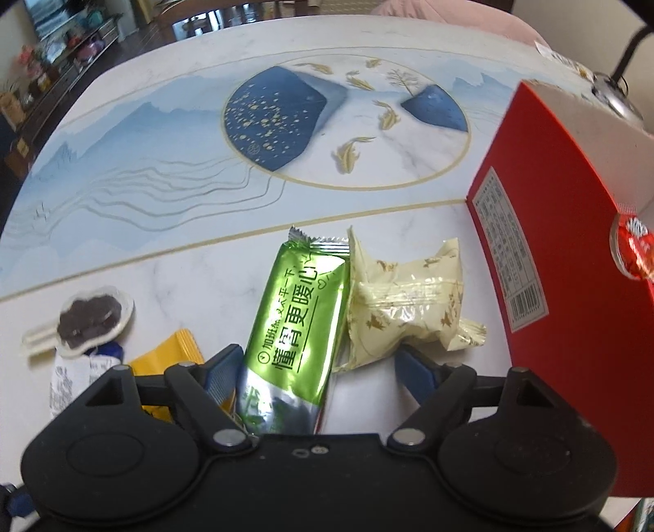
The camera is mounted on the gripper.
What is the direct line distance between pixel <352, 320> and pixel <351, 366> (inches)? Close to 0.8 inches.
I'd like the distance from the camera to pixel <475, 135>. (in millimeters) Estimated at 246 millimeters.
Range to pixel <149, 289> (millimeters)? About 181 millimeters.
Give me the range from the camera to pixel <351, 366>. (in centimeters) Pixel <351, 366> sits about 13.2 centimeters away.
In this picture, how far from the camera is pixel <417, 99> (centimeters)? 26.8 centimeters.
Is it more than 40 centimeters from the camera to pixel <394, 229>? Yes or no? no
